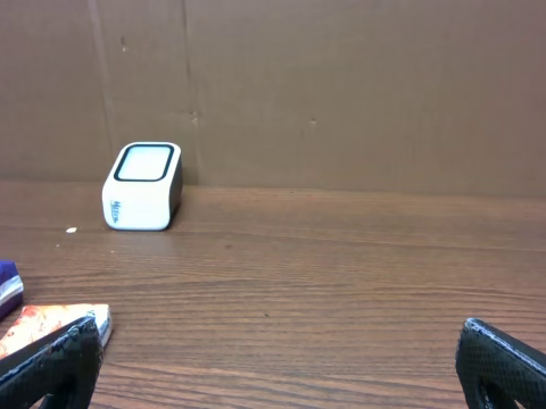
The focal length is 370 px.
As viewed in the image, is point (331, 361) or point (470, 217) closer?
point (331, 361)

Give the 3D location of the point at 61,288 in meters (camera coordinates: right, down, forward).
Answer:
(-0.226, 0.089, 0.395)

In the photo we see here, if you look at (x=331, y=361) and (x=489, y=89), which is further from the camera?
(x=489, y=89)

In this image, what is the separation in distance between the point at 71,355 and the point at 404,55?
1.887ft

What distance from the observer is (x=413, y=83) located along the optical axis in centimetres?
55.6

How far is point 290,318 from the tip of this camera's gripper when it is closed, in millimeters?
273

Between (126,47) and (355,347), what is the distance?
0.531 meters

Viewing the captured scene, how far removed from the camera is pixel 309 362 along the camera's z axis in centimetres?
30.9

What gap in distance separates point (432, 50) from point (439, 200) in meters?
0.232

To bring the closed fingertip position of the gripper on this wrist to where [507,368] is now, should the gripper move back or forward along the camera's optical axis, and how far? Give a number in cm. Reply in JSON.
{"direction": "back", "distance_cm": 2.2}

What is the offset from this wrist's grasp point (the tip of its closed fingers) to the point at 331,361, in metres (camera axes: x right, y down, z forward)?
(0.049, 0.098, 0.215)

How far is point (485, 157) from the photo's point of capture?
597 mm

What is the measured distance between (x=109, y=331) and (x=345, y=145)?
0.435 m

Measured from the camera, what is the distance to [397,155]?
60.6 centimetres

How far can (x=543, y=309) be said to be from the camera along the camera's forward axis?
1.210ft

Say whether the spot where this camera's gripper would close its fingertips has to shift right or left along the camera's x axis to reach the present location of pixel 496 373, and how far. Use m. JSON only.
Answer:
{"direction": "right", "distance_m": 0.047}

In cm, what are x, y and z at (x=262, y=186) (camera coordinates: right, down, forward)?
(-1.9, -3.1, 64.8)

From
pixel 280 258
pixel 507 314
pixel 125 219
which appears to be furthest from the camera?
pixel 125 219

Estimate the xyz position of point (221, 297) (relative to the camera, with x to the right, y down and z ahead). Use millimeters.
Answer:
(-53, 96, 383)

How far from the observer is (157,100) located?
598 mm

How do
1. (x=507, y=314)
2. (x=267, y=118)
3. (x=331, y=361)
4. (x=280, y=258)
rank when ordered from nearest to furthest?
(x=331, y=361) → (x=507, y=314) → (x=280, y=258) → (x=267, y=118)

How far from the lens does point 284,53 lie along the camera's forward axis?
21.73 inches

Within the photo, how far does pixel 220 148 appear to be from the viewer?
0.624m

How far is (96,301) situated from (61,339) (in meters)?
0.330

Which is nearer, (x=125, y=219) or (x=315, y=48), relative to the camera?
(x=125, y=219)

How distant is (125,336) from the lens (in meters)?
0.333

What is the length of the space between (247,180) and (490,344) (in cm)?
57.8
